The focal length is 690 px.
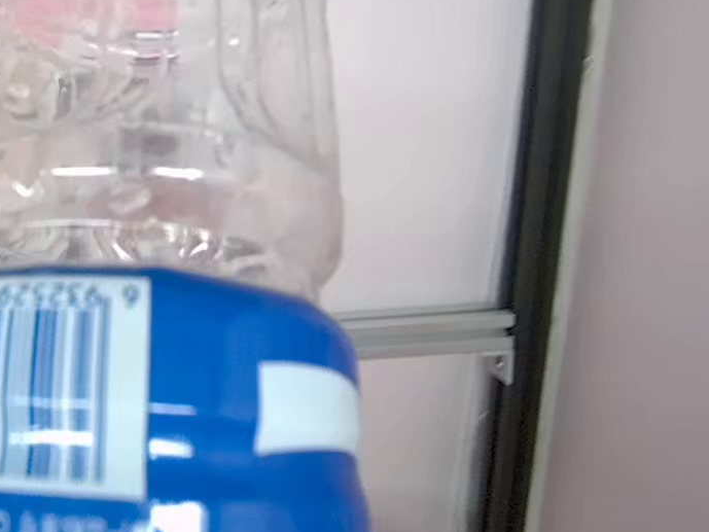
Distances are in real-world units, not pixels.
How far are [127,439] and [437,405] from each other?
706mm

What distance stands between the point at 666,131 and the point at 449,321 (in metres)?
0.208

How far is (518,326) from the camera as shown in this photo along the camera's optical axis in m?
0.695

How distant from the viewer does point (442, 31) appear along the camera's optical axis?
61.1 cm

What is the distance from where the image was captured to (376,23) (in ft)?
1.923

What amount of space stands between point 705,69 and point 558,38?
0.109 metres

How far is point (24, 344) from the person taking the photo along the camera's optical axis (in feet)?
0.191

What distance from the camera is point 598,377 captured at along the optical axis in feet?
2.177

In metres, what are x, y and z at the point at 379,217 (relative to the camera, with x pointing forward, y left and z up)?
(0.650, -0.015, 0.041)

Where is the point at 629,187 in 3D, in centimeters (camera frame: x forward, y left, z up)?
(61.3, -18.6, 6.0)

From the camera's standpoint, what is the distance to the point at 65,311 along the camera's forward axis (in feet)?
0.195

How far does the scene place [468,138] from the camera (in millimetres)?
655

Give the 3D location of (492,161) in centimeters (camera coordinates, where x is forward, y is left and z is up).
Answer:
(67.1, -10.7, 8.8)

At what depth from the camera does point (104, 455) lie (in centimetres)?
5.8

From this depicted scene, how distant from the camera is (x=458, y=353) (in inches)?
29.07

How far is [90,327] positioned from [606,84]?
61.3 centimetres
